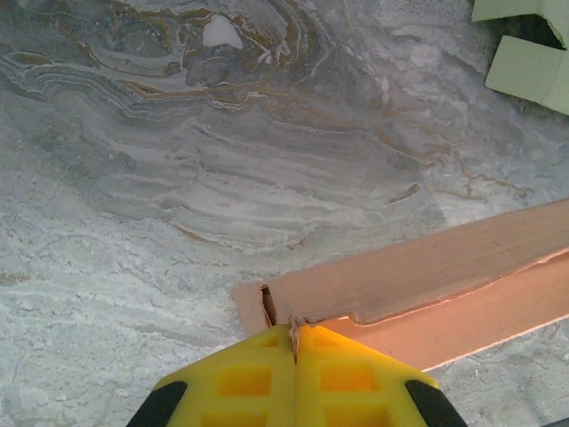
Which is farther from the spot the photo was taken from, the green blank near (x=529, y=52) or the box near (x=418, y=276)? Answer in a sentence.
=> Between the green blank near (x=529, y=52) and the box near (x=418, y=276), the greater distance from the camera belongs to the green blank.
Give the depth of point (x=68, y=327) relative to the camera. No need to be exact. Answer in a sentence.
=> Looking through the camera, point (x=68, y=327) is about 18 cm away.
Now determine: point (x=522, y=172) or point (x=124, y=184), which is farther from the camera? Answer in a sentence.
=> Of point (x=522, y=172) and point (x=124, y=184), the one farther from the camera is point (x=522, y=172).
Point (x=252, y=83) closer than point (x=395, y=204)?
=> yes
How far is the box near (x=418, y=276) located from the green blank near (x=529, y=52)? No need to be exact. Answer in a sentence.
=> The real-world distance between the box near (x=418, y=276) and the green blank near (x=529, y=52) is approximately 23 cm.
